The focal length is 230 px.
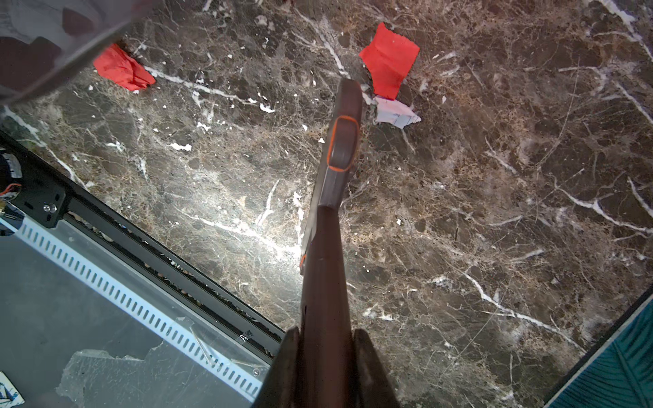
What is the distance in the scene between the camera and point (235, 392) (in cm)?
37.3

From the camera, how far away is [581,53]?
274 millimetres

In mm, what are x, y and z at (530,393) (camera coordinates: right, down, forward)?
(303, 248, 335)

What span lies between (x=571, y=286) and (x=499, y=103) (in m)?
0.252

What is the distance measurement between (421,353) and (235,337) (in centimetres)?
28.6

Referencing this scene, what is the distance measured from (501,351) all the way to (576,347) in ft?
0.325

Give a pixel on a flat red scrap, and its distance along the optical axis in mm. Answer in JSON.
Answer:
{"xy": [388, 60], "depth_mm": 282}

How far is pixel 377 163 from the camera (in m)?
0.311

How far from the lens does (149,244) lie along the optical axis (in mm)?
362

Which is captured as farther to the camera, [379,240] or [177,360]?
[177,360]

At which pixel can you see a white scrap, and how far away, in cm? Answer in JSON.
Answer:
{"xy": [394, 113], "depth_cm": 27.7}

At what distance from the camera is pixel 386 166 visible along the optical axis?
0.311 metres

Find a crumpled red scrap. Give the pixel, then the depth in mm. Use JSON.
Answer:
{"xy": [123, 70], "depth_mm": 309}

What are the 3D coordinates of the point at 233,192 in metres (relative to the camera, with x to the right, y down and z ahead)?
(-0.132, -0.026, 0.333)

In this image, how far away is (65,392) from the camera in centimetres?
40.0

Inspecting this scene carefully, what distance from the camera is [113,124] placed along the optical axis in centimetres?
33.4

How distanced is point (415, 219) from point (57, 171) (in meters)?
0.539

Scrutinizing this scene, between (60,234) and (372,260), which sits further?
(60,234)

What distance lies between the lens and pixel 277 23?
298mm

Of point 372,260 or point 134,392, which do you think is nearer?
point 372,260
